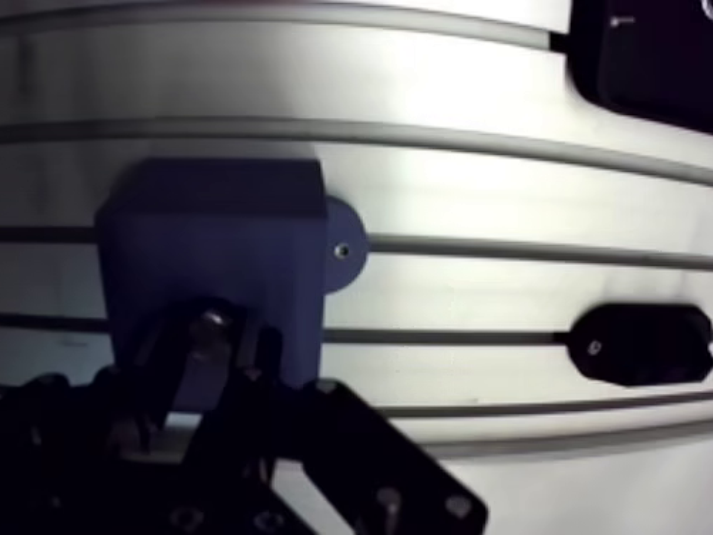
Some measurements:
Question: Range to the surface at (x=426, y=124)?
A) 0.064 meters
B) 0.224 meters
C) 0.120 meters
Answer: B

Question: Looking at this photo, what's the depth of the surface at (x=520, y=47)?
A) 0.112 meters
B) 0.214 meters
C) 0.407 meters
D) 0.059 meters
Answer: B

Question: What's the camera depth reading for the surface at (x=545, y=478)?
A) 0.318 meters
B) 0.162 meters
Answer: A

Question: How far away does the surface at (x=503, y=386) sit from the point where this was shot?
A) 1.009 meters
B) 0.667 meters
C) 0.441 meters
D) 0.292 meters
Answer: D

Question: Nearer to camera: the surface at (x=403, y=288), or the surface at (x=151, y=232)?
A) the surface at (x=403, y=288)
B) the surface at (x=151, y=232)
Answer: B

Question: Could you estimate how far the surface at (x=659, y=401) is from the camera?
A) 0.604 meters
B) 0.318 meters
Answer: B

